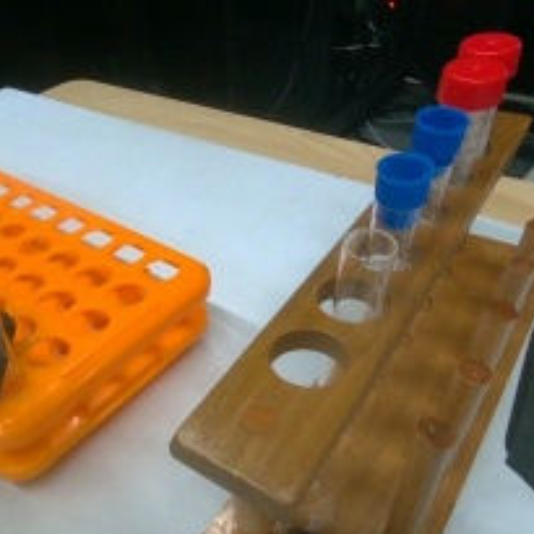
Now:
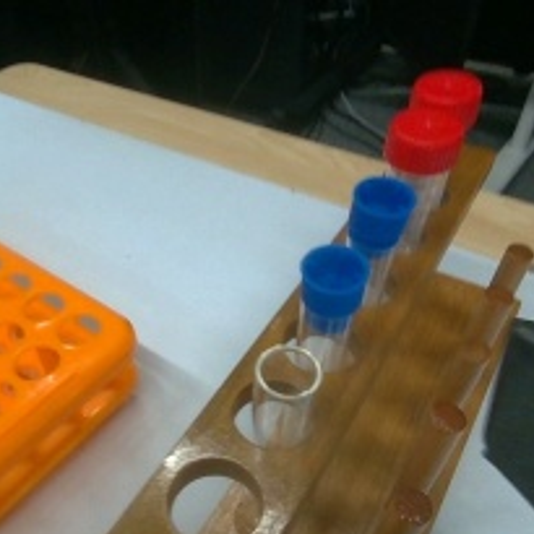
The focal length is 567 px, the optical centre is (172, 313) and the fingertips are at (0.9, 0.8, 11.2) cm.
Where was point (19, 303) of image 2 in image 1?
[103, 253]
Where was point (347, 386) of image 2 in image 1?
[413, 279]
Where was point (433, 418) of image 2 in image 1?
[488, 315]
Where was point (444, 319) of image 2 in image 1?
[486, 273]
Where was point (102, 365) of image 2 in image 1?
[182, 300]
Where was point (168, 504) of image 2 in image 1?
[268, 361]
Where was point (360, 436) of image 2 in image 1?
[416, 361]
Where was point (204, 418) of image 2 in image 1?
[291, 305]
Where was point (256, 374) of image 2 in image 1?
[340, 253]
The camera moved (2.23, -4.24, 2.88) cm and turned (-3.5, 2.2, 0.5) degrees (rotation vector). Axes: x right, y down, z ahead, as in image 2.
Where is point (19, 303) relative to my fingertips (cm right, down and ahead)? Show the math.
In image 1: (103, 253)
Lens distortion: small
Corrected for the turn = (103, 253) rotated by (3.5, -2.2, -0.5) degrees = (79, 218)
Parallax in y = 218 - 303 = -85 px
Pixels from centre = 218 - 313 = -95 px
Depth = (focal length · move down - pixels from centre · move ahead) / parallax = (567 · (-4.24) - (-95) · 2.88) / (-85) = (-2404.08 - (-273.6)) / (-85) = -2130.48 / (-85) = 25.1 cm
Right of the camera = (x - centre x) · depth / focal length = (19 - 172) · 25.1 / 567 = -6.8 cm
Down from the camera = (y - centre y) · depth / focal length = (303 - 313) · 25.1 / 567 = -0.4 cm
From the fingertips = (right, down, depth) - fingertips = (-6.8, -0.4, 25.1) - (0.9, 0.8, 11.2) = (-7.7, -1.2, 13.9) cm
If I closed now, would that point be between the fingertips? no
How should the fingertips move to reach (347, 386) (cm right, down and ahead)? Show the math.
In image 1: (413, 279)
Lens distortion: small
Corrected for the turn = (413, 279) rotated by (3.5, -2.2, -0.5) degrees = (389, 243)
Parallax in y = 243 - 386 = -143 px
Pixels from centre = 243 - 313 = -70 px
Depth = (focal length · move down - pixels from centre · move ahead) / parallax = (567 · (-4.24) - (-70) · 2.88) / (-143) = (-2404.08 - (-201.6)) / (-143) = -2202.48 / (-143) = 15.4 cm
Right of the camera = (x - centre x) · depth / focal length = (347 - 172) · 15.4 / 567 = 4.8 cm
Down from the camera = (y - centre y) · depth / focal length = (386 - 313) · 15.4 / 567 = 2.0 cm
From the fingertips = (right, down, depth) - fingertips = (4.8, 2.0, 15.4) - (0.9, 0.8, 11.2) = (3.9, 1.2, 4.2) cm
If I closed now, would that point be between the fingertips? no
